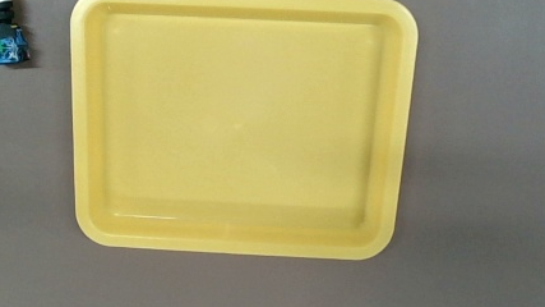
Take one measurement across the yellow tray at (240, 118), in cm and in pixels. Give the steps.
Actual span ≈ 33.4 cm
Edge pixels: (73, 115), (405, 130)
Apparent span = √((405 - 73)² + (130 - 115)²) = 332 px
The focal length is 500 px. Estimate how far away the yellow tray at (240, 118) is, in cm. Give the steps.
Distance from the camera = focal length × actual span / apparent span = 500 × 33.4 / 332 = 50.3 cm
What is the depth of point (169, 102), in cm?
52.1
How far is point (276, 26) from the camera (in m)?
0.499
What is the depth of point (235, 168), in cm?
53.5
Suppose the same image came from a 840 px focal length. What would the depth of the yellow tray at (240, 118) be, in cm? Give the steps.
Distance from the camera = focal length × actual span / apparent span = 840 × 33.4 / 332 = 84.5 cm
